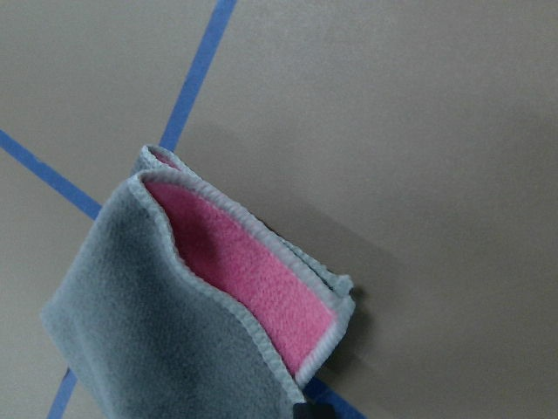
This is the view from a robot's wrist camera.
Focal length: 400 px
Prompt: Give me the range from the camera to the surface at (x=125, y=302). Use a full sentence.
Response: Measured from the camera, the surface at (x=125, y=302) is 0.179 metres away.

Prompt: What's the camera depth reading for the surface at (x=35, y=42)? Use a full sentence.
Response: The camera depth at the surface at (x=35, y=42) is 0.242 metres.

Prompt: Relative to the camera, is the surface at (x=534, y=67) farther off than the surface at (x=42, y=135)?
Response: No

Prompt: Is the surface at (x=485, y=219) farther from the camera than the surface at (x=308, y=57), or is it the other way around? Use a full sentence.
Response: Between the surface at (x=308, y=57) and the surface at (x=485, y=219), the one that lies farther from the camera is the surface at (x=308, y=57).

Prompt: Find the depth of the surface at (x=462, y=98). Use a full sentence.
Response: Seen from the camera, the surface at (x=462, y=98) lies at a depth of 0.145 metres.

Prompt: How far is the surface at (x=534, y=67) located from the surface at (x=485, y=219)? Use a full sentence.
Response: As the crow flies, the surface at (x=534, y=67) to the surface at (x=485, y=219) is 0.054 metres.

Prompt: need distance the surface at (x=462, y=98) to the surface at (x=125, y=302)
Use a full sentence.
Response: The 3D distance between the surface at (x=462, y=98) and the surface at (x=125, y=302) comes to 0.160 metres.

